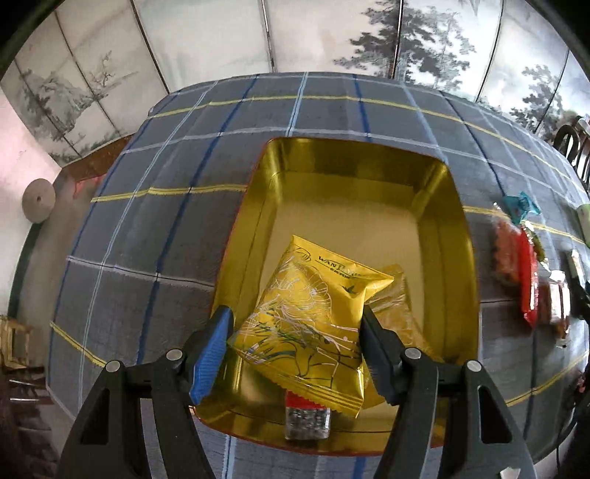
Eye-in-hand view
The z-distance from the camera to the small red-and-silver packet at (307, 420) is 10.6 cm.
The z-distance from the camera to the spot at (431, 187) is 19.8 cm.
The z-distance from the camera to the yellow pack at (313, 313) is 9.8 cm.
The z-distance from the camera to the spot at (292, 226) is 20.6 cm.
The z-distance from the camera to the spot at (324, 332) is 9.4 cm.
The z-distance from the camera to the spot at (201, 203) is 22.8 cm.
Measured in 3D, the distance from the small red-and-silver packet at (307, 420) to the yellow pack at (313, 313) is 7.2 cm.
